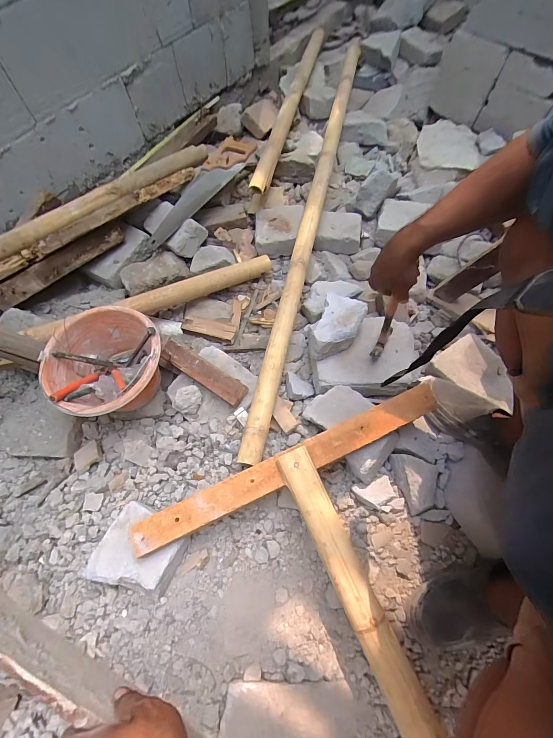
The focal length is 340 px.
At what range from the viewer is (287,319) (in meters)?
0.823

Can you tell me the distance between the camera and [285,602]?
2.024ft

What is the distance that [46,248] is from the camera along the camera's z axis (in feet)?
2.983

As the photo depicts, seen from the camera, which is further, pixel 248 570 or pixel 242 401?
pixel 242 401

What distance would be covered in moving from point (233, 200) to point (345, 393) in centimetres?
79.4

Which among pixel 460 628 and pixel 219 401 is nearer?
pixel 460 628

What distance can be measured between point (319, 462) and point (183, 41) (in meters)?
1.496

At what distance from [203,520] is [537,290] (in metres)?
0.581

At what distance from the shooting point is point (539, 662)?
29.8 centimetres

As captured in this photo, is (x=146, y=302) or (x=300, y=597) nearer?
(x=300, y=597)

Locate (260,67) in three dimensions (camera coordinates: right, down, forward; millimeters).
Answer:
(-66, -1251, 1401)

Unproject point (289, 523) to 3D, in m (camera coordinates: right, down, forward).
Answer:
(0.027, 0.308, 0.673)

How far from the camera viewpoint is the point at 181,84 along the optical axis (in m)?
1.231

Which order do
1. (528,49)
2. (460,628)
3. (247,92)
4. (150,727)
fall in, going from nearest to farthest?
1. (150,727)
2. (460,628)
3. (528,49)
4. (247,92)

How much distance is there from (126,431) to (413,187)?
3.746ft

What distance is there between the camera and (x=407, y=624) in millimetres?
610

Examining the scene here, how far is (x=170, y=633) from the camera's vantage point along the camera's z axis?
607 millimetres

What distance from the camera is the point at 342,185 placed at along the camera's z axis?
1.167m

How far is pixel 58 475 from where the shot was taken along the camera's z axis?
789 millimetres

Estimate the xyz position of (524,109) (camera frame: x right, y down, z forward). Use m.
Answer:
(0.804, -0.840, 1.090)

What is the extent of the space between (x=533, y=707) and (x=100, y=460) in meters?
0.817

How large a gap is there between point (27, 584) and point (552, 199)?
101.4 cm

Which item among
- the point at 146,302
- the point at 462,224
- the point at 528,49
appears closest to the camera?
the point at 462,224
